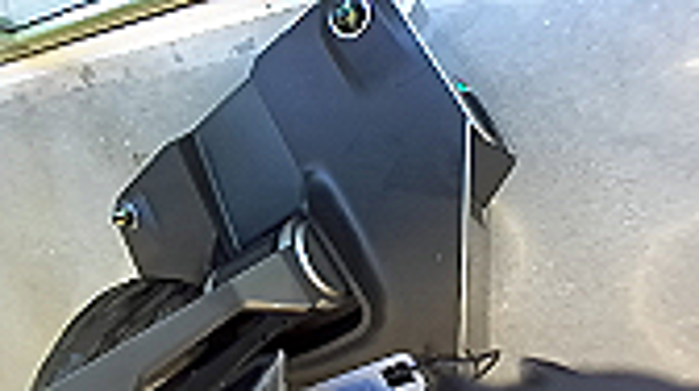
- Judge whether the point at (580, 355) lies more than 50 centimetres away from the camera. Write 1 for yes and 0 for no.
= 1
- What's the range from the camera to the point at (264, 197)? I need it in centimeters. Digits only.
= 60
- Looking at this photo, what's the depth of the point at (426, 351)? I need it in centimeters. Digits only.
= 47
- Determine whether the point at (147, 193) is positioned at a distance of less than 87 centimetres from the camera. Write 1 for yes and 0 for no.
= 1
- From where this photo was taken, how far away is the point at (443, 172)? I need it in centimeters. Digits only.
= 45
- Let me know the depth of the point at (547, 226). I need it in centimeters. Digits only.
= 70
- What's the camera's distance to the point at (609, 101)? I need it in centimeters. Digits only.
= 63
